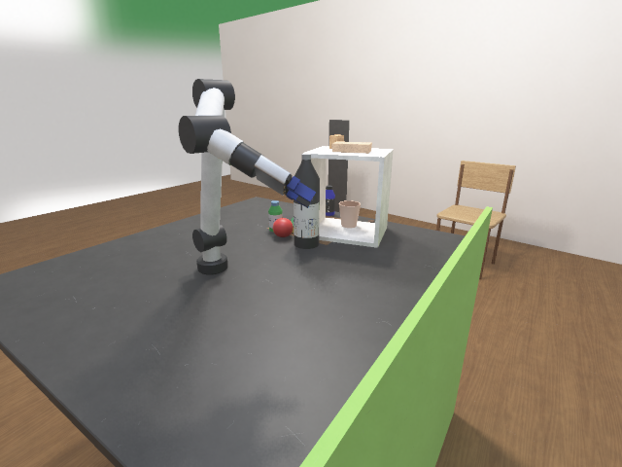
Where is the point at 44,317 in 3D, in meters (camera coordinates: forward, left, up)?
(0.800, 0.615, -0.194)

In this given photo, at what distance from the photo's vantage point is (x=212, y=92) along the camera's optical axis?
75.0 cm

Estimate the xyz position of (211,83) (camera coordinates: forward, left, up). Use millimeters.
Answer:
(775, 222, 335)

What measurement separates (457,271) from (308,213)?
0.495 meters

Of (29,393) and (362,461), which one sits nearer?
(362,461)

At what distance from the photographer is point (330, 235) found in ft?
4.123

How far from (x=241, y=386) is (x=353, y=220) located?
0.835 m

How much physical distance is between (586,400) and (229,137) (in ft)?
6.552

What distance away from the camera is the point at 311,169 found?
110.8 cm

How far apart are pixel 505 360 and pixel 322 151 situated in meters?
1.561

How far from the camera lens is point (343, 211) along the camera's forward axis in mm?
1315

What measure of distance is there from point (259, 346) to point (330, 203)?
0.906 metres

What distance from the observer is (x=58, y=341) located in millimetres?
718

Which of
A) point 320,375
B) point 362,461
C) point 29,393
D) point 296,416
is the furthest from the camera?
point 29,393

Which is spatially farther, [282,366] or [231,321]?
[231,321]

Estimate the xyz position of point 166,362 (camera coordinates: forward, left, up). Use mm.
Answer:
(661, 275, -245)

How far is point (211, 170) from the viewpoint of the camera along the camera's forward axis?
0.876 m

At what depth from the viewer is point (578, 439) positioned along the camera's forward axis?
144.1cm

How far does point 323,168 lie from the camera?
135.2 centimetres

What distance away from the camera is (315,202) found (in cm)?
113.4

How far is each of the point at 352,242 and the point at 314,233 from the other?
0.478 feet

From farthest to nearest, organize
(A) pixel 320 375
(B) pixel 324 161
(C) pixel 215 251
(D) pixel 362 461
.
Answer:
(B) pixel 324 161 → (C) pixel 215 251 → (A) pixel 320 375 → (D) pixel 362 461

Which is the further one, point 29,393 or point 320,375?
point 29,393
